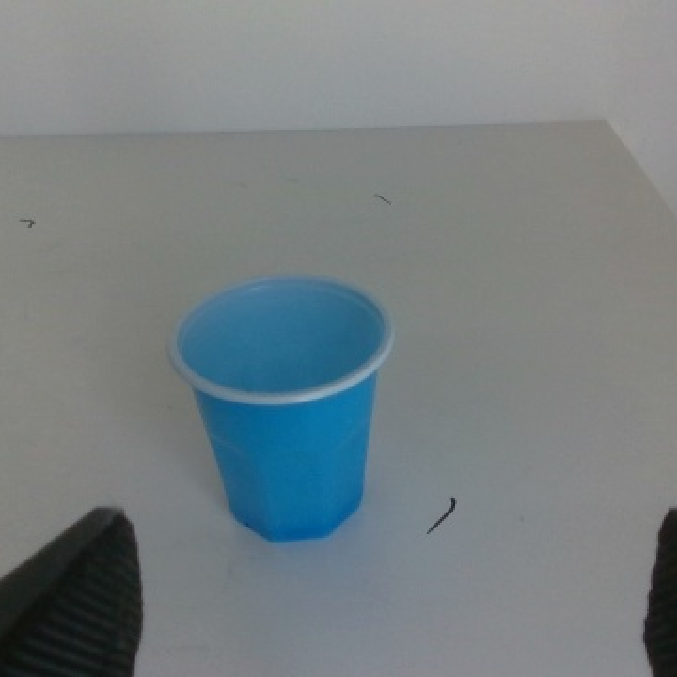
Input: So how far away from us is the cup in this picture (centimeters)? Tell me briefly.
Output: The camera depth at the cup is 31.8 centimetres.
Input: Let me know the length of the cup. Report lengths in centimeters. Tell me briefly.
Output: Taking its longest dimension, the cup measures about 9.1 centimetres.
